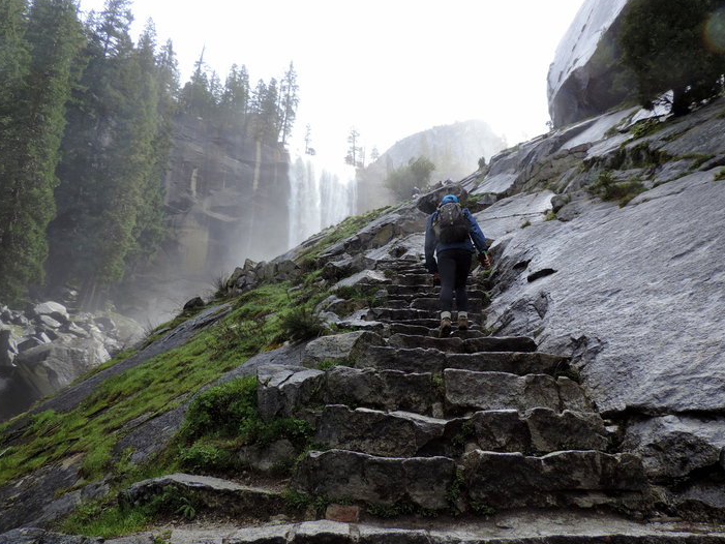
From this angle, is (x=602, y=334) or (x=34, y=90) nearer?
(x=602, y=334)

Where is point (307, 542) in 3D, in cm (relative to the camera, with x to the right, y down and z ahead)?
(-34, 169, 251)

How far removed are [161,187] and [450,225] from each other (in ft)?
136

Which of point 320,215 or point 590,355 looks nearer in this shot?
point 590,355

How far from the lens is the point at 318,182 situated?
57.2 m

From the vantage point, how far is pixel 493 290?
7.88 metres

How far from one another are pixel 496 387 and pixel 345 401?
151cm

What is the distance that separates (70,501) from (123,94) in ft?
129

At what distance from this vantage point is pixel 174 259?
4348 cm

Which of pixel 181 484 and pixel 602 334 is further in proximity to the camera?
pixel 602 334

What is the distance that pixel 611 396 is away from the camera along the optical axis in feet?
11.6

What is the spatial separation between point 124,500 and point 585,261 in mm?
6272

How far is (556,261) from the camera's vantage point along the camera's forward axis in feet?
21.6

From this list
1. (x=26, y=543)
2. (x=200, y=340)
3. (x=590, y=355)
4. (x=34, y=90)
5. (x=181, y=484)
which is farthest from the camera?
(x=34, y=90)

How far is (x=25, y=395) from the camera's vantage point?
56.7ft

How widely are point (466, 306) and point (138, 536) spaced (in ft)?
16.3

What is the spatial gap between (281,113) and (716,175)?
62339 mm

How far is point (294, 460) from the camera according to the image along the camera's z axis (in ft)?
11.7

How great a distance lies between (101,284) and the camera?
104ft

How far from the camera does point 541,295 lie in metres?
5.89

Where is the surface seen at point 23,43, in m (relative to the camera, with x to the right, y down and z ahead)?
(-20.65, -13.91, 24.28)

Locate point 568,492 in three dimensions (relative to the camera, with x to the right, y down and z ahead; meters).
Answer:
(1.49, 1.60, 2.87)

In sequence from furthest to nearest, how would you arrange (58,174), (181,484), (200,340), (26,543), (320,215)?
(320,215) > (58,174) > (200,340) > (181,484) > (26,543)
